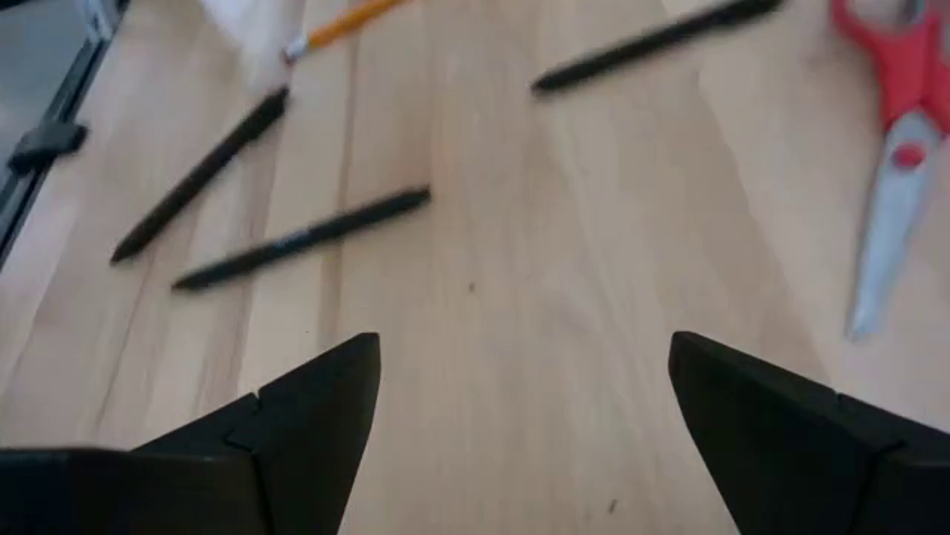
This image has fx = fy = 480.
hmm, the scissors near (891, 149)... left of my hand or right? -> Right
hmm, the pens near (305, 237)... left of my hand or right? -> Left
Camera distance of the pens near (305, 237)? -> 24.0 centimeters
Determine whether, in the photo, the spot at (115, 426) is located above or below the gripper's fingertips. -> Below
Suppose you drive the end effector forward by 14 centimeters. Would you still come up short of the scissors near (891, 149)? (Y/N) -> N
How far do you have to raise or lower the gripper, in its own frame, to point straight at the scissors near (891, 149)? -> Up 3.4 centimeters
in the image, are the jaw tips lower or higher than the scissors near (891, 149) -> Lower
